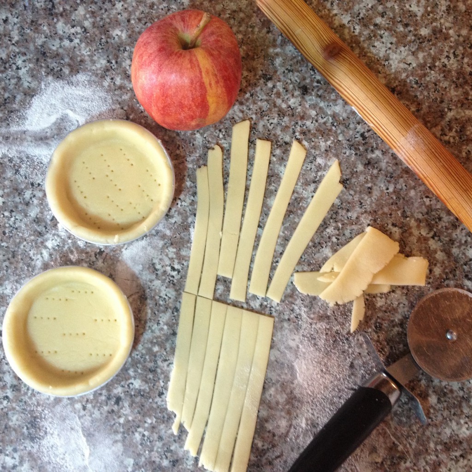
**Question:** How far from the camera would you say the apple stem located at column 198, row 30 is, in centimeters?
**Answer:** 36.7 cm

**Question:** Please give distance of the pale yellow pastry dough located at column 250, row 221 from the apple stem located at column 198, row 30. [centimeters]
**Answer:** 13.4 cm

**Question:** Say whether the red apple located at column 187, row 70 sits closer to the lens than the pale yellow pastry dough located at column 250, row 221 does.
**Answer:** Yes

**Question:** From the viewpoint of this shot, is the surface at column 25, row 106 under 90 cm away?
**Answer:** Yes

